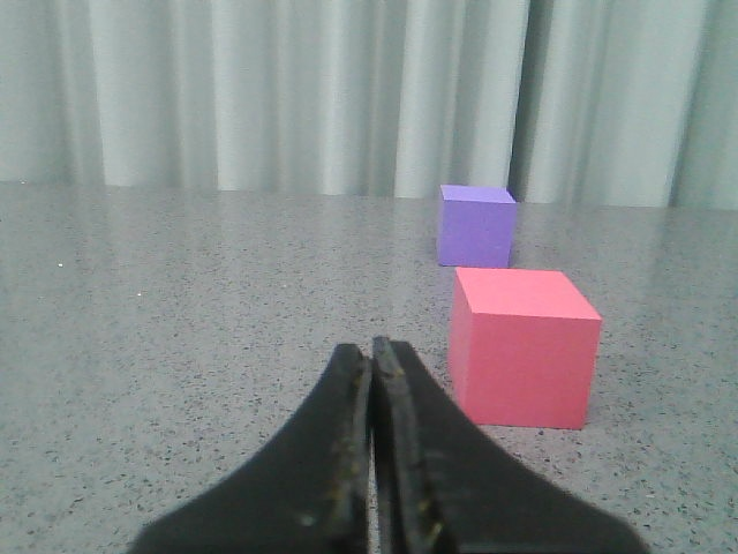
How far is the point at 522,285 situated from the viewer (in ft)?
0.975

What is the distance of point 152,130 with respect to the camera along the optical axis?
0.729 m

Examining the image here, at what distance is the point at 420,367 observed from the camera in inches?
4.18

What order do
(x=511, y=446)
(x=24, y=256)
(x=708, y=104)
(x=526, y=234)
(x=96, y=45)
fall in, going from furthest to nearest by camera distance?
(x=708, y=104) > (x=96, y=45) > (x=526, y=234) > (x=24, y=256) > (x=511, y=446)

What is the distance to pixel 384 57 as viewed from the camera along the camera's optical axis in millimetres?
715

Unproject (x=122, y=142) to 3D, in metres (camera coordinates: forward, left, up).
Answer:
(0.719, 0.312, 0.137)

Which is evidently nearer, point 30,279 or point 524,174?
point 30,279

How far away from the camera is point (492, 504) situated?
63 mm

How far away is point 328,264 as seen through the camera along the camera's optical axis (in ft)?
1.610

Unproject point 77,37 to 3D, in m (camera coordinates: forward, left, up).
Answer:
(0.695, 0.356, 0.260)

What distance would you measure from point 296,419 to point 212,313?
0.320 metres

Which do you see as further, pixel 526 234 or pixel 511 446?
pixel 526 234

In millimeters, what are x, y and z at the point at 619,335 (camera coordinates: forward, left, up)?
(386, -169, -57)

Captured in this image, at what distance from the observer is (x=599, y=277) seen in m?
0.490

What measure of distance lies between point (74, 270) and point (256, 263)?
143 mm

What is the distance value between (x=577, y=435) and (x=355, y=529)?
245 millimetres

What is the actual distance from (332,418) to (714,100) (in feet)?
2.696

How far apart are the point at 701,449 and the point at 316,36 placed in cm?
59.2

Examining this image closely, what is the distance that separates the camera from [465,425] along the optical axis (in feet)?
0.276

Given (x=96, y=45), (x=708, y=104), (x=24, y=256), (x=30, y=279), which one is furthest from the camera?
(x=708, y=104)

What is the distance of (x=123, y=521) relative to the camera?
0.217 m

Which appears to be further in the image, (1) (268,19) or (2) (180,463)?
(1) (268,19)

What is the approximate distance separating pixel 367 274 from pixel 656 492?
10.81 inches
